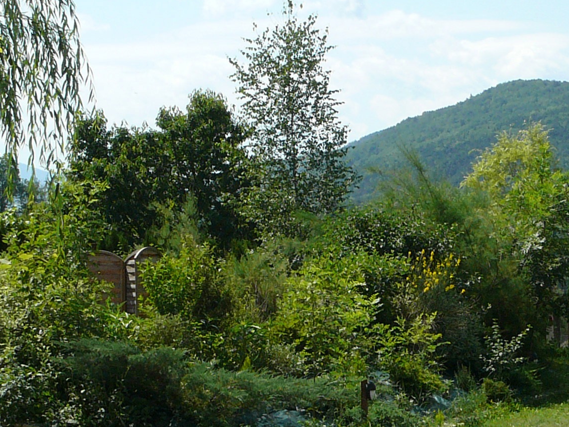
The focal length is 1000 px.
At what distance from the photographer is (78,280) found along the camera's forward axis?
1620 centimetres

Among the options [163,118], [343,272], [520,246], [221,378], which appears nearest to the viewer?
[221,378]

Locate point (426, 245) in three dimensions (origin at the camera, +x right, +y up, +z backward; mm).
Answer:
(3051, -690, -21274)

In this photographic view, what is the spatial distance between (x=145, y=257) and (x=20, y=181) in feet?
44.4

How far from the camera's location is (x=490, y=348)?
19879 mm

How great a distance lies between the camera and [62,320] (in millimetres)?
15421

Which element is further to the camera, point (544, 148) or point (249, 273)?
point (544, 148)

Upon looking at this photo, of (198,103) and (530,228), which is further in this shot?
(198,103)

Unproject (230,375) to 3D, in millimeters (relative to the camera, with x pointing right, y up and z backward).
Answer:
(-736, -2239, -13871)

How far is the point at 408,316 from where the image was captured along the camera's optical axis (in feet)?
61.7

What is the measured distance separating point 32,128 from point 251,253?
9.75m

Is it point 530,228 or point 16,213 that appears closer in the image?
point 16,213

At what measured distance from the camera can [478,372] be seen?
19.7m

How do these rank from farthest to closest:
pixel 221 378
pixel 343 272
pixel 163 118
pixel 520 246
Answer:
1. pixel 163 118
2. pixel 520 246
3. pixel 343 272
4. pixel 221 378

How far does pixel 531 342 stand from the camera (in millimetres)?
22060

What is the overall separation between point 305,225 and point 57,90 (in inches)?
544

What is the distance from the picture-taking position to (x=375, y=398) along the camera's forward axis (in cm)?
1580

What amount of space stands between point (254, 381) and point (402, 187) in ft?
33.7

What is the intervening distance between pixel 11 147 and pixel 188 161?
35.6 meters

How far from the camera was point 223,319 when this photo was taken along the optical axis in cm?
1636

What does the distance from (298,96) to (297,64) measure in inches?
31.3

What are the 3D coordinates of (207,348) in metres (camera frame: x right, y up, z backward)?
(-1.18, -2.09, -15.59)

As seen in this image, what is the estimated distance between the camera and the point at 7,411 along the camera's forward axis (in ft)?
46.0
